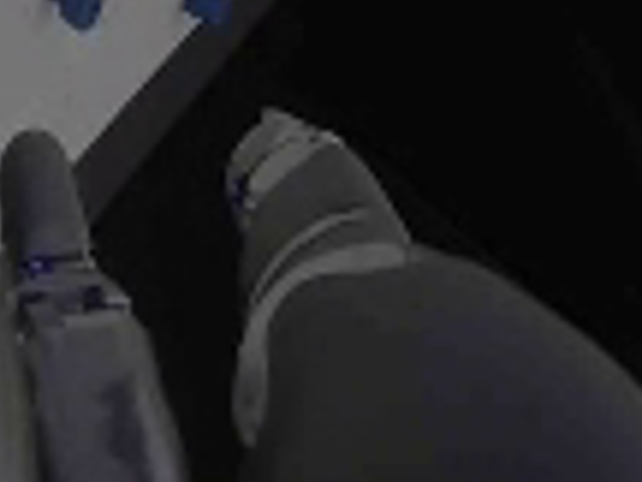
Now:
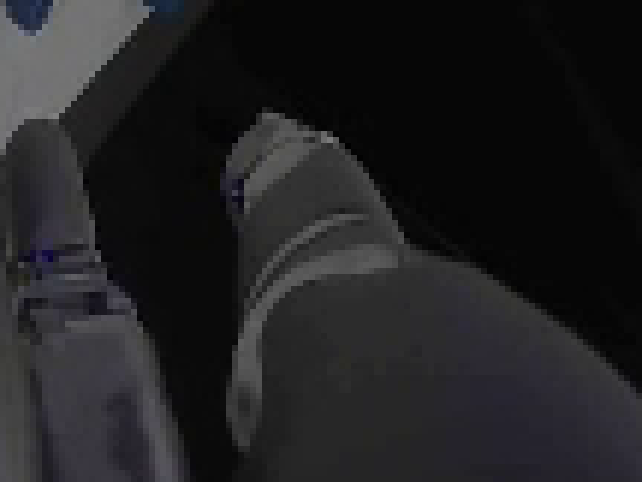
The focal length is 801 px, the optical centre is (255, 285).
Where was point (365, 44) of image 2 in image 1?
[411, 63]
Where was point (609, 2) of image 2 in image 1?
out of view
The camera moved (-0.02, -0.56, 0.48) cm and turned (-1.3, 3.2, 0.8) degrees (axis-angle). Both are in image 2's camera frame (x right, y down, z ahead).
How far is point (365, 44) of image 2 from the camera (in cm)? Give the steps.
In image 1: (411, 63)
Lens distortion: too large to triangulate
Depth ≈ 86.2 cm
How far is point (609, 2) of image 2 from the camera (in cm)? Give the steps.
In image 1: out of view, so can't triangulate
Depth ≈ 83.5 cm
